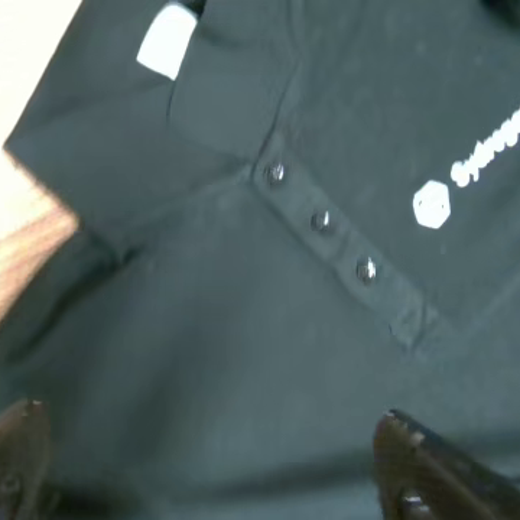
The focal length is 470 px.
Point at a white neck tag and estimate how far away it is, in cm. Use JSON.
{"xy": [165, 42], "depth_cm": 24.8}
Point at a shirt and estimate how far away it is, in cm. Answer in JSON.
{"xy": [371, 201], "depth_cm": 27.1}
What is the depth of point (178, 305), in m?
0.261
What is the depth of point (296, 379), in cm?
27.4
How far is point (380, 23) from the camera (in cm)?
26.2
